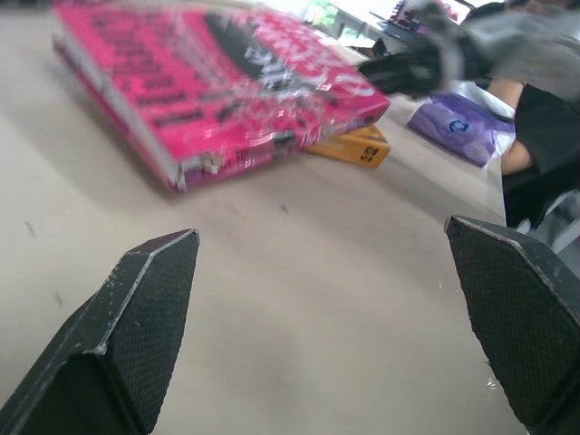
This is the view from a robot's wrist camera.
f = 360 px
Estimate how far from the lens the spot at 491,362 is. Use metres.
0.079
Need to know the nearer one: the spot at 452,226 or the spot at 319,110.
spot at 452,226
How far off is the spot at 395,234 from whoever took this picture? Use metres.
0.273
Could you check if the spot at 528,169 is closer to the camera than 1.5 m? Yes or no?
Yes.
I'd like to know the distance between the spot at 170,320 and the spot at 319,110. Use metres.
0.233
